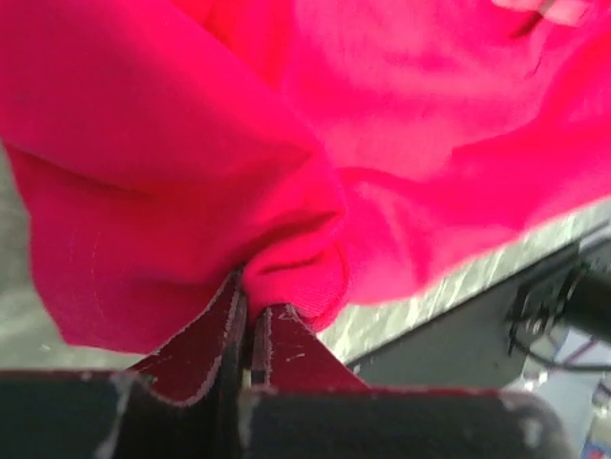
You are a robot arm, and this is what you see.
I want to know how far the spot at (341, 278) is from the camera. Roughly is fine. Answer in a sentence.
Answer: The distance between the lens and the spot at (341, 278) is 15 centimetres.
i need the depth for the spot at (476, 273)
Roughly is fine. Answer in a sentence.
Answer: Measured from the camera, the spot at (476, 273) is 39 centimetres away.
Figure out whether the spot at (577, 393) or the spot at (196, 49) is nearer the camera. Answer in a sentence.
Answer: The nearer to the camera, of the spot at (196, 49) and the spot at (577, 393), is the spot at (196, 49).
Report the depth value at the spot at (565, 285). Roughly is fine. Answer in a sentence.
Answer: The range from the camera to the spot at (565, 285) is 50 centimetres.
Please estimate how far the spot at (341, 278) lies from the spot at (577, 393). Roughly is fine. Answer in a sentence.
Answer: Measured point to point, the spot at (341, 278) and the spot at (577, 393) are 71 centimetres apart.
